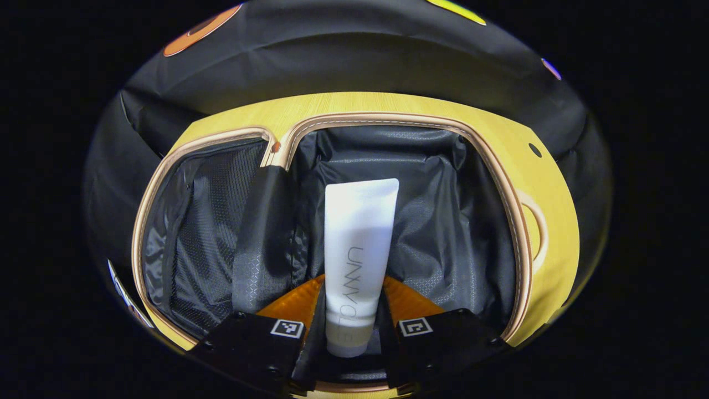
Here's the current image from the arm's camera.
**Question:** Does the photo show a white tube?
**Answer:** Yes

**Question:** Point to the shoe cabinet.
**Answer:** No shoe cabinet visible

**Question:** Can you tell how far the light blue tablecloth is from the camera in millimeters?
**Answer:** Can't see any light blue tablecloth

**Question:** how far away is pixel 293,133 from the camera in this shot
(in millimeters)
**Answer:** Approx. 144 millimetres

